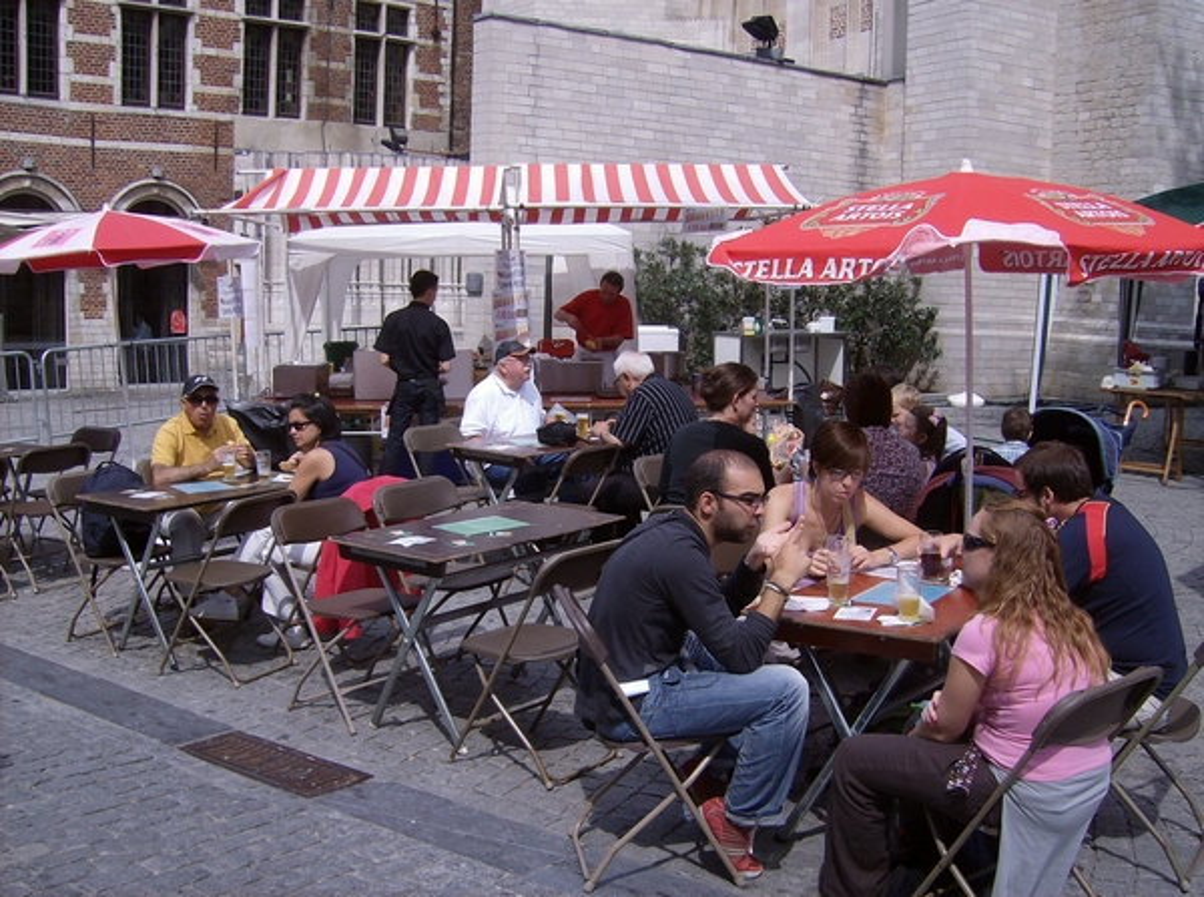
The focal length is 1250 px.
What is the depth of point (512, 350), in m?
7.810
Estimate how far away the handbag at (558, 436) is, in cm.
764.8
